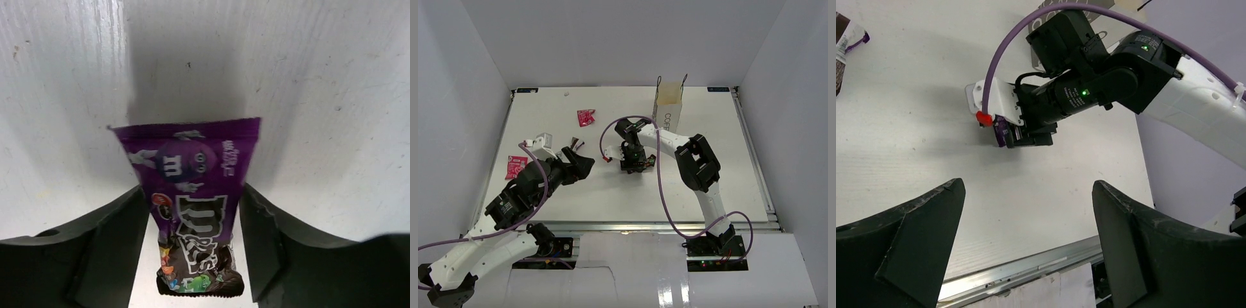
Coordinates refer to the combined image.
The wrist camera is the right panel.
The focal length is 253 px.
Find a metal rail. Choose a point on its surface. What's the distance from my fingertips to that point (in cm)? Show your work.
Where the fingertips would meet: pixel (1027, 184), depth ≈ 14.9 cm
Metal rail: pixel (1028, 272), depth ≈ 44.5 cm
Ahead = object depth - fingertip depth = 44.5 - 14.9 = 29.6 cm
Right of the fingertips ≈ -0.8 cm
Down from the fingertips ≈ 19.0 cm
Distance = √(ahead² + right² + down²) = √(29.6² + (-0.8)² + 19.0²) = 35.2 cm
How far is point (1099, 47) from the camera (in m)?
0.295
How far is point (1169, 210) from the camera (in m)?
0.776
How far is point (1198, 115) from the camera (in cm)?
26.1
